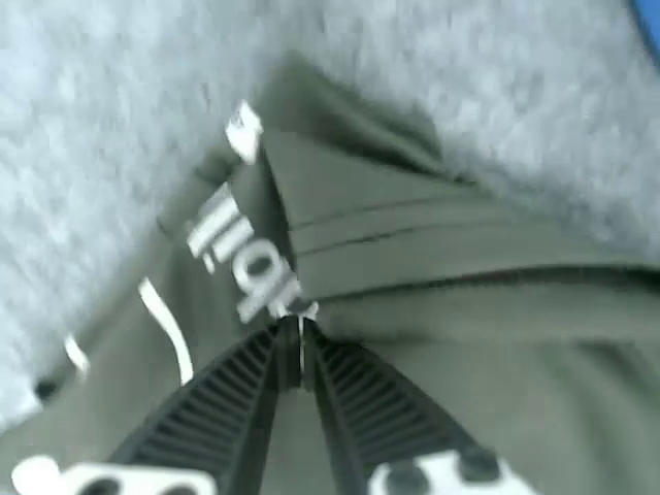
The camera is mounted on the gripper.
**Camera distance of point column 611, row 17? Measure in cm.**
About 13.1 centimetres.

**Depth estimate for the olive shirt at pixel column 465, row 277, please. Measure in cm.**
About 11.9 centimetres.

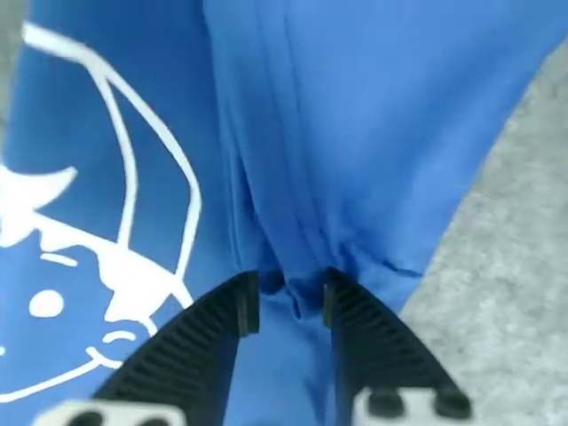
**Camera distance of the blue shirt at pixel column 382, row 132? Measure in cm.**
About 11.4 centimetres.

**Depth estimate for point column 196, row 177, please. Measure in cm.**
About 12.3 centimetres.

